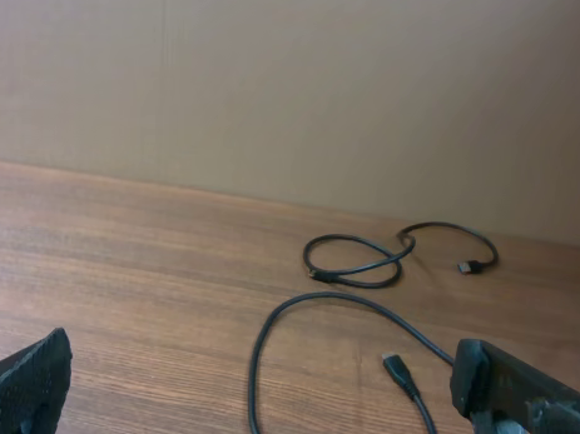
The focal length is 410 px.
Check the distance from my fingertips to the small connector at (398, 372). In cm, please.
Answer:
28 centimetres.
